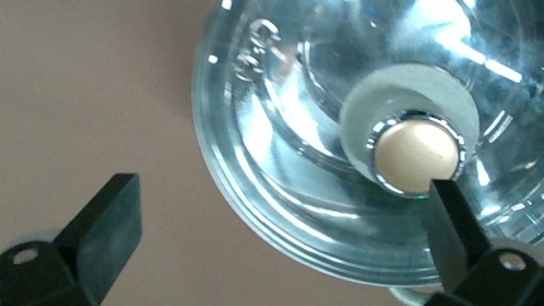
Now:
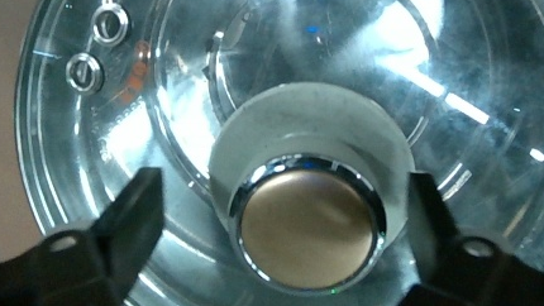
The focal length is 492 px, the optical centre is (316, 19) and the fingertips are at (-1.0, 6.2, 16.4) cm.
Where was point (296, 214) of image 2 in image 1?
[409, 147]
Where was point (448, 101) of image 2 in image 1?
[488, 66]
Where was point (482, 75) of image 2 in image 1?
[515, 46]
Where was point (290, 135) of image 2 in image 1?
[396, 99]
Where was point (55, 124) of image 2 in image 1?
[213, 106]
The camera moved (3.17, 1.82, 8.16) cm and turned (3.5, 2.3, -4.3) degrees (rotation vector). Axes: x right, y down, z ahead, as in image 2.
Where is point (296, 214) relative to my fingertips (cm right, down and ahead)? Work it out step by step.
Match in image 1: (409, 147)
Lens distortion: small
Without the rotation = (409, 147) rotated by (-3.5, -2.3, 4.3) degrees = (379, 185)
Disparity in x = 379 − 296 = 83 px
Pixels from centre = 379 − 316 = 63 px
Depth = (focal length × move right − pixels from centre × move ahead) / disparity = (492 × 3.17 − 63 × 8.16) / 83 = (1559.64 − 514.08) / 83 = 1045.56 / 83 = 12.6 cm
Right of the camera = (x − centre x) × depth / focal length = (296 − 316) × 12.6 / 492 = -0.5 cm
Down from the camera = (y − centre y) × depth / focal length = (214 − 19) × 12.6 / 492 = 5.0 cm
Offset = (right, down, depth) − fingertips = (-0.5, 5.0, 12.6) − (-1.0, 6.2, 16.4) = (0.5, -1.2, -3.8) cm
Between the fingers? maybe
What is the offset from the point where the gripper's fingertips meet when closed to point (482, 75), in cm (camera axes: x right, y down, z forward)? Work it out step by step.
Match in image 1: (515, 46)
Lens distortion: small
Without the rotation = (515, 46) rotated by (-3.5, -2.3, 4.3) degrees = (490, 90)
Disparity in y = 90 − 75 = 15 px
Pixels from centre = 90 − 19 = 71 px
Depth = (focal length × move down − pixels from centre × move ahead) / disparity = (492 × 1.82 − 71 × 8.16) / 15 = (895.44 − 579.36) / 15 = 316.08 / 15 = 21.1 cm
Right of the camera = (x − centre x) × depth / focal length = (482 − 316) × 21.1 / 492 = 7.1 cm
Down from the camera = (y − centre y) × depth / focal length = (75 − 19) × 21.1 / 492 = 2.4 cm
Offset = (right, down, depth) − fingertips = (7.1, 2.4, 21.1) − (-1.0, 6.2, 16.4) = (8.1, -3.8, 4.7) cm
Between the fingers? no
